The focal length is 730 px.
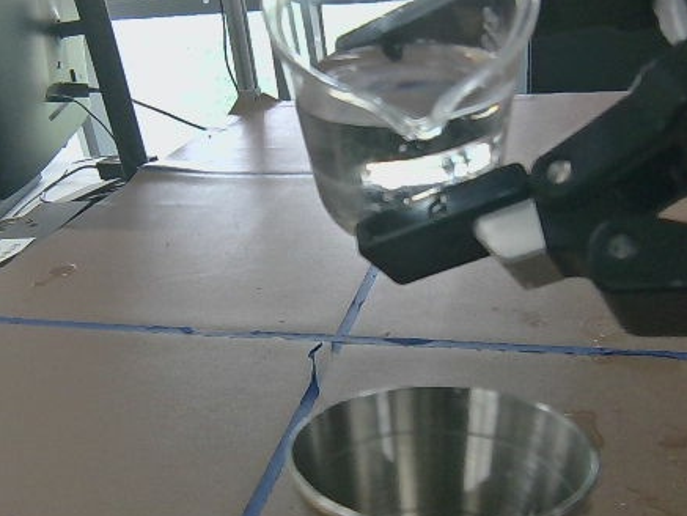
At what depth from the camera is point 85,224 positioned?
2.904 feet

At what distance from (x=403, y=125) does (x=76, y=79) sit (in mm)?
1113

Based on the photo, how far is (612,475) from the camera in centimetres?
41.6

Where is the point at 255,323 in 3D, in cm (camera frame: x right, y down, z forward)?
(-7.5, 5.6, 62.6)

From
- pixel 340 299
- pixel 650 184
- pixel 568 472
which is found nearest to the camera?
pixel 650 184

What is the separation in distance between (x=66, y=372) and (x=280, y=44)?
0.503 meters

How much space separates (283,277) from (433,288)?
0.147m

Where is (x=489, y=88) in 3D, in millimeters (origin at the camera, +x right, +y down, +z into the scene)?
(30, -35, 152)

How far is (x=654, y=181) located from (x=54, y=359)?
559mm

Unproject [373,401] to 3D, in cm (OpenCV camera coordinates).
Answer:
(0.9, 4.2, 21.2)

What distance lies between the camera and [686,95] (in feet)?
0.436

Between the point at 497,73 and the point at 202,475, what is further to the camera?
the point at 202,475

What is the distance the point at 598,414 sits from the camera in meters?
0.468

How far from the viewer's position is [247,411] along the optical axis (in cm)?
51.2

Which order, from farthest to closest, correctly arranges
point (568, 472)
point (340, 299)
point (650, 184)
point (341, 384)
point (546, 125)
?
point (546, 125), point (340, 299), point (341, 384), point (568, 472), point (650, 184)

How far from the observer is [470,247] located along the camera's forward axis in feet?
0.528

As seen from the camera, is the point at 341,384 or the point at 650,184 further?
the point at 341,384

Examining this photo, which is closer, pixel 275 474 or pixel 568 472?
pixel 568 472

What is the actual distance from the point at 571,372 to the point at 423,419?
0.332 m

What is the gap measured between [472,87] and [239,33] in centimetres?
120.8

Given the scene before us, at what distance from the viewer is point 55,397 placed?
554mm

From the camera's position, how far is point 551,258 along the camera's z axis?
145mm

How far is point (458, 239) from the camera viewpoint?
0.159 metres
